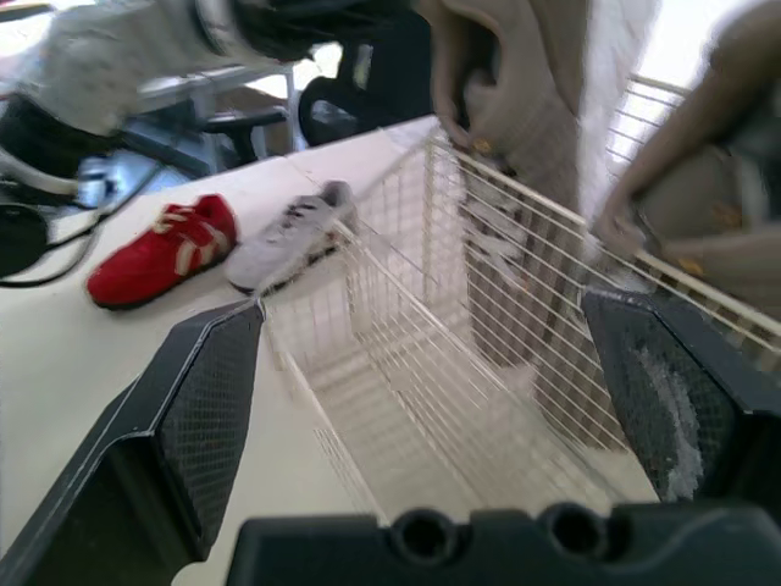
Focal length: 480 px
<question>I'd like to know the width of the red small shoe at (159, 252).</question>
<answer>6.3 cm.</answer>
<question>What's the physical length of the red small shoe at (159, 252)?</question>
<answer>15.9 cm.</answer>
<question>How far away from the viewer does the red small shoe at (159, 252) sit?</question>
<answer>47.9 cm.</answer>
